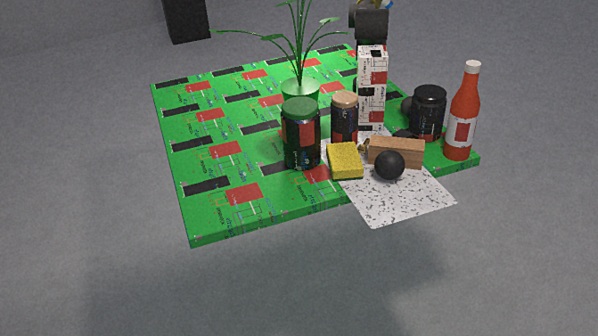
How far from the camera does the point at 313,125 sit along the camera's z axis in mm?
1015

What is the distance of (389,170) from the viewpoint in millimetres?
1006

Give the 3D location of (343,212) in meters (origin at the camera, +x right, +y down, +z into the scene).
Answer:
(0.196, 0.197, 2.082)

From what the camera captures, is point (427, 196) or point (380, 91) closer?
point (427, 196)

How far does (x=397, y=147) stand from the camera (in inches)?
41.36

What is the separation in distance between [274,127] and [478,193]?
4.174ft

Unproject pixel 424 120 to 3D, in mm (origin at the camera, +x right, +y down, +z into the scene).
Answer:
(295, -112, 1111)

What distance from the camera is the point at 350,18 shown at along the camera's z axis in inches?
56.65

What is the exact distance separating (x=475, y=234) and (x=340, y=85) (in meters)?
0.96

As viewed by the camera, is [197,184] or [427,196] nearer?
[427,196]

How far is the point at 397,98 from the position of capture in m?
1.33

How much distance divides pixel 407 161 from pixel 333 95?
0.744 feet

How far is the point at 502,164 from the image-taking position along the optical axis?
2.30 metres

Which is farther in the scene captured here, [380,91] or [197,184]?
[380,91]

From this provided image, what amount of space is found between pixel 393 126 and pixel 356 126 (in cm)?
15.0

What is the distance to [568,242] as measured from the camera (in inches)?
74.46

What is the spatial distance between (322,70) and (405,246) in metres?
0.83

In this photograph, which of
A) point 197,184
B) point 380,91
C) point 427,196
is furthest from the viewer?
point 380,91

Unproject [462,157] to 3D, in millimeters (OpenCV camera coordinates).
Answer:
(372, -25, 1082)

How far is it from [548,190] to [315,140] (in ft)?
5.09

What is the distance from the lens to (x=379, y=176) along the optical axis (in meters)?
1.04

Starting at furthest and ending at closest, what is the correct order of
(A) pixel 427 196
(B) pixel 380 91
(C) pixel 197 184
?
(B) pixel 380 91 > (C) pixel 197 184 > (A) pixel 427 196

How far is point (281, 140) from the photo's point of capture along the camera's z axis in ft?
3.91
